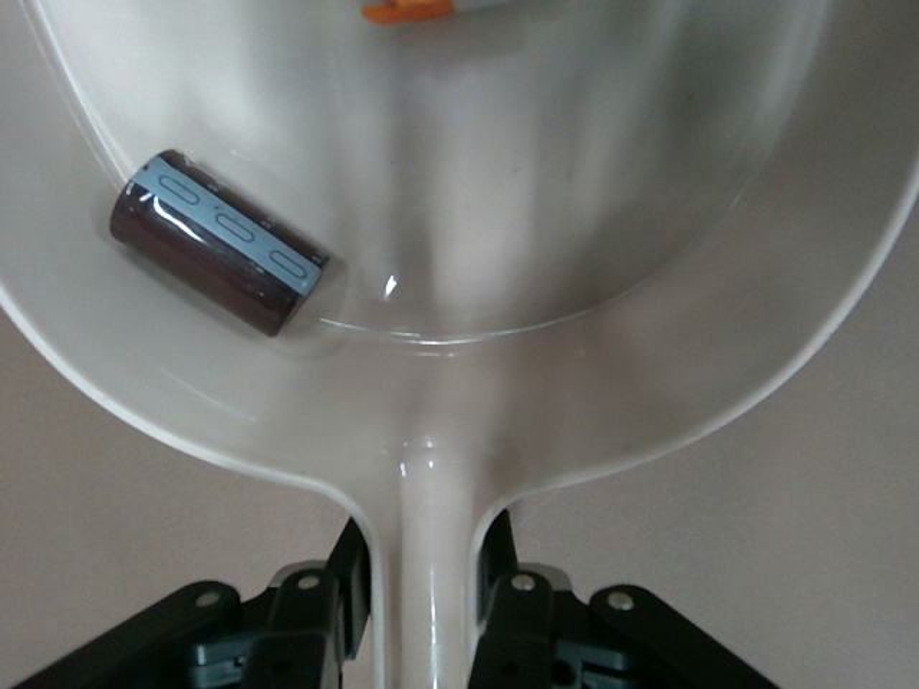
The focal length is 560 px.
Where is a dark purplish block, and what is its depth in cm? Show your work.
Pixel: (218, 243)
Endpoints: (187, 284), (245, 199)
Apparent size = sqrt((245 - 187)^2 + (284 - 199)^2) = 103 px
Physical size: about 3.0 cm
Depth = focal length * physical size / apparent size = 560 * 3.0 / 103 = 16.3 cm
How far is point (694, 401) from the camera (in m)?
0.140
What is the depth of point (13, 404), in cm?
20.3
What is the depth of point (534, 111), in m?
0.160
